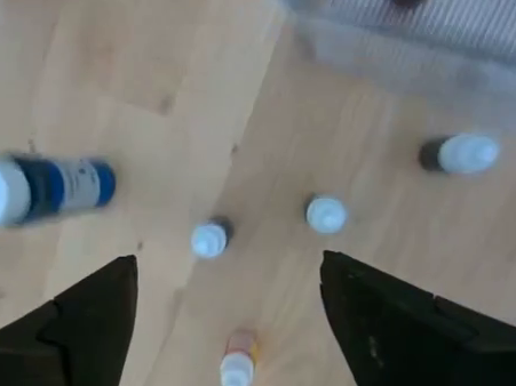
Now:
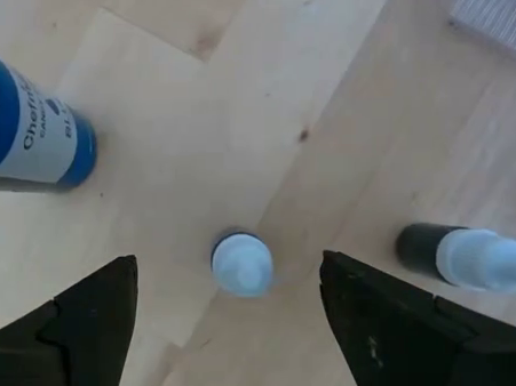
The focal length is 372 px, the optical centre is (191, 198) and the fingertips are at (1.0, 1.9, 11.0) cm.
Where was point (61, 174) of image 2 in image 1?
[95, 202]
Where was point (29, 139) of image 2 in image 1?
[71, 194]
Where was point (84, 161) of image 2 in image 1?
[107, 190]
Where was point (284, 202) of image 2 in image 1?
[229, 192]
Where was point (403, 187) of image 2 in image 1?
[306, 169]
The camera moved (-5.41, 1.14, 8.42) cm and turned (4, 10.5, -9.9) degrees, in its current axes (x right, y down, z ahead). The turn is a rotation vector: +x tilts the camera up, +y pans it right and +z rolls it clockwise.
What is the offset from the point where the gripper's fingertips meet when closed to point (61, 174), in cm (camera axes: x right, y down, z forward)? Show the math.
Same point in image 1: (95, 202)
Lens distortion: small
Without the rotation = (95, 202) rotated by (-4, -10.5, 9.9) degrees = (16, 205)
Disparity in x = 16 − 61 = -45 px
Pixels from centre = 16 − 191 = -175 px
Depth = (focal length × move right − pixels from centre × move ahead) / disparity = (372 × (-5.41) − (-175) × 8.42) / (-45) = (-2012.52 − (-1473.5)) / (-45) = -539.02 / (-45) = 12.0 cm
Right of the camera = (x − centre x) × depth / focal length = (61 − 191) × 12.0 / 372 = -4.2 cm
Down from the camera = (y − centre y) × depth / focal length = (174 − 198) × 12.0 / 372 = -0.8 cm
Offset = (right, down, depth) − fingertips = (-4.2, -0.8, 12.0) − (1.0, 1.9, 11.0) = (-5.2, -2.7, 1.0) cm
Between the fingers? no
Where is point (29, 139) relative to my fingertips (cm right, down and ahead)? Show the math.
Same point in image 1: (71, 194)
Lens distortion: small
Without the rotation = (71, 194) rotated by (-4, -10.5, 9.9) degrees = (-9, 192)
Disparity in y = 192 − 139 = 53 px
Pixels from centre = 192 − 198 = -6 px
Depth = (focal length × move down − pixels from centre × move ahead) / disparity = (372 × 1.14 − (-6) × 8.42) / 53 = (424.08 − (-50.52)) / 53 = 474.6 / 53 = 9.0 cm
Right of the camera = (x − centre x) × depth / focal length = (29 − 191) × 9.0 / 372 = -3.9 cm
Down from the camera = (y − centre y) × depth / focal length = (139 − 198) × 9.0 / 372 = -1.4 cm
Offset = (right, down, depth) − fingertips = (-3.9, -1.4, 9.0) − (1.0, 1.9, 11.0) = (-4.9, -3.3, -2.0) cm
Between the fingers? no
